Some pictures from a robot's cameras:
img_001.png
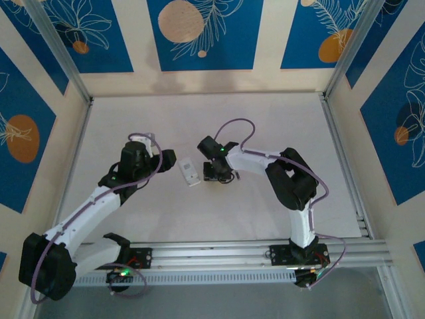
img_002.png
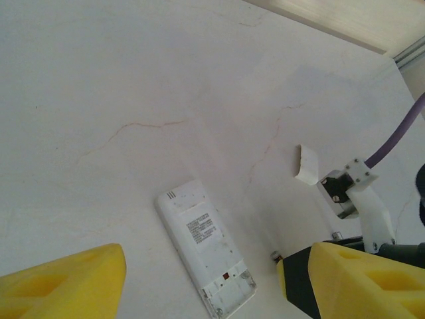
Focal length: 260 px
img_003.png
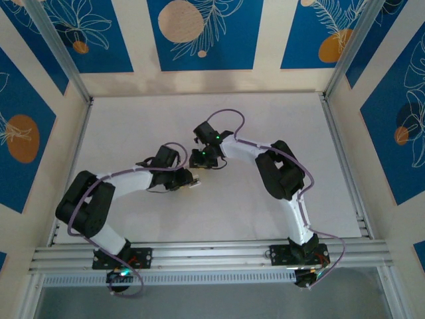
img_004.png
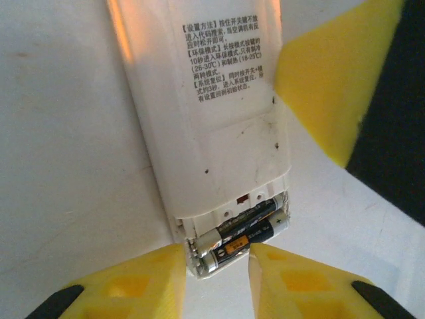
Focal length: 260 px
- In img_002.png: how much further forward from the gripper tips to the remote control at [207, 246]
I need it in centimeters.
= 11.7
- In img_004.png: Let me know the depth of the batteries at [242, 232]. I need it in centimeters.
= 10.5
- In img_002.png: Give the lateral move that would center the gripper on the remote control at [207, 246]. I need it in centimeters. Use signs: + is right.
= -0.8
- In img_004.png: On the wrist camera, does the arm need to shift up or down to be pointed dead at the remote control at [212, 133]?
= up
